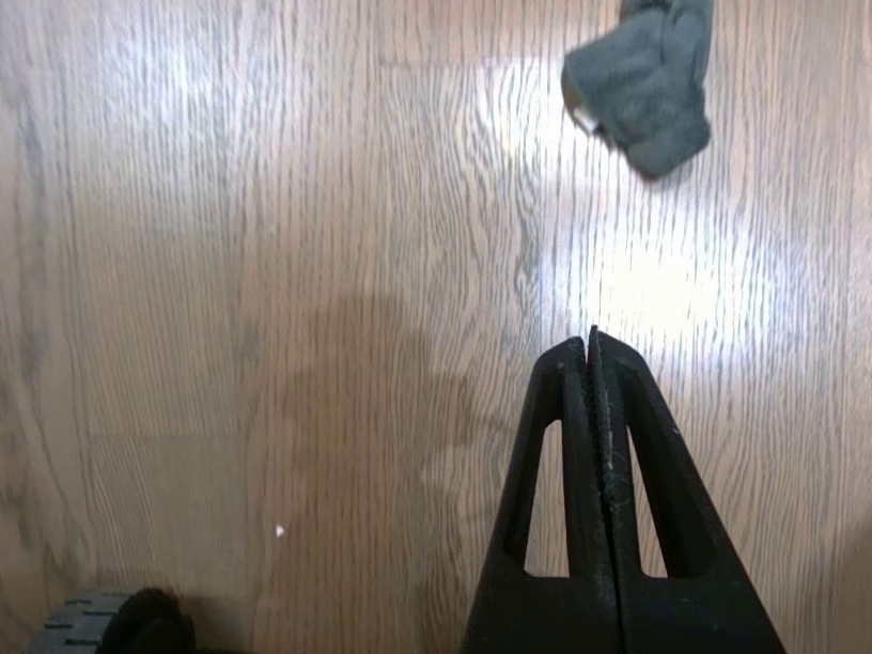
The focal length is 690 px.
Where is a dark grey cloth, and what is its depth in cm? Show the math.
Position in the image: (637, 71)
Opposite edges: (564, 86), (702, 89)
Span in pixels = √((702 - 564)² + (89 - 86)²) = 138 px
Physical span ≈ 10.5 cm
Depth = focal length × physical span / span in pixels = 690 × 10.5 / 138 = 52.5 cm
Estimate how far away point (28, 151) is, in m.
0.555
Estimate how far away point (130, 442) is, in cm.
57.6
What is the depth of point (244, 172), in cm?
55.7
